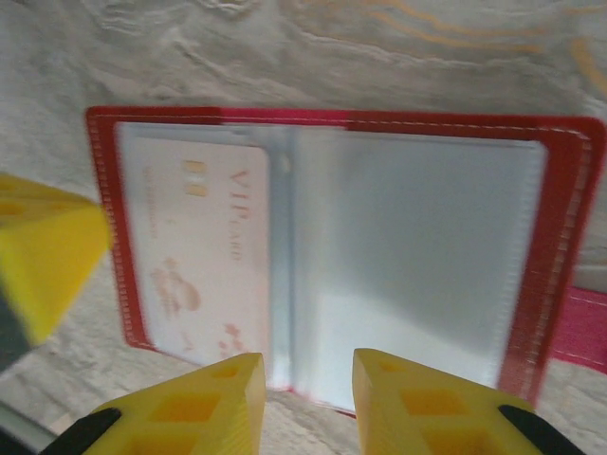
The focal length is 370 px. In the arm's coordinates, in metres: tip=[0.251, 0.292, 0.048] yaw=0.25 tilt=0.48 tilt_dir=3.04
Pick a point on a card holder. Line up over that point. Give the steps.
Card holder: pixel (569, 199)
Going straight down, the gripper lands at: (346, 316)
Offset right in the image ≈ 0.054 m
Offset up in the image ≈ 0.041 m
Image right, in the arm's axes = (cos(yaw), sin(yaw)) = (cos(0.25), sin(0.25)) = (0.969, 0.247)
Image up, in the arm's axes = (-sin(yaw), cos(yaw)) = (-0.247, 0.969)
Move = offset right × image right + offset up × image up = 0.054 × (0.969, 0.247) + 0.041 × (-0.247, 0.969) = (0.042, 0.053) m
Target = tip + move = (0.251, 0.292) + (0.042, 0.053) = (0.293, 0.345) m
Distance to move = √(0.042² + 0.053²) = 0.068 m
Lined up before the move (within 0.02 m)? 0.068 ≥ 0.02, so no
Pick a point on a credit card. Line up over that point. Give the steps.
Credit card: pixel (204, 257)
Going straight down, the gripper lands at: (346, 316)
Offset right in the image ≈ -0.054 m
Offset up in the image ≈ 0.013 m
Image right, in the arm's axes = (cos(yaw), sin(yaw)) = (cos(0.25), sin(0.25)) = (0.969, 0.247)
Image up, in the arm's axes = (-sin(yaw), cos(yaw)) = (-0.247, 0.969)
Move = offset right × image right + offset up × image up = -0.054 × (0.969, 0.247) + 0.013 × (-0.247, 0.969) = (-0.056, -0.001) m
Target = tip + move = (0.251, 0.292) + (-0.056, -0.001) = (0.195, 0.291) m
Distance to move = √((-0.056)² + (-0.001)²) = 0.056 m
Lined up before the move (within 0.02 m)? 0.056 ≥ 0.02, so no
